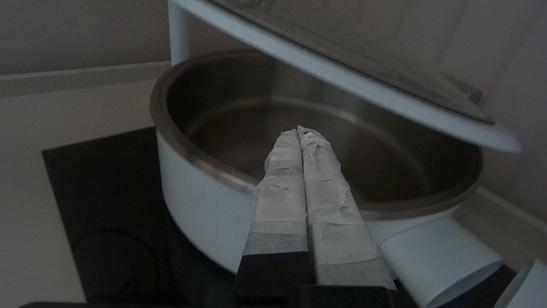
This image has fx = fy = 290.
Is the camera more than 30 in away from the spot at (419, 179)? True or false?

False.

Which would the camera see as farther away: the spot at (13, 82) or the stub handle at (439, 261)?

The spot at (13, 82).

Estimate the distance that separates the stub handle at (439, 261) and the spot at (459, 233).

Roughly 1.5 in.

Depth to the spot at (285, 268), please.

Roughly 2.8 in.

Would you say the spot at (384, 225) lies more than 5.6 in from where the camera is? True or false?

True.

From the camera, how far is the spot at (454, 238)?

Roughly 7.8 in.

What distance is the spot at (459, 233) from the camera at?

Roughly 8.0 in.

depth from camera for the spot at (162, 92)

Roughly 11.3 in.

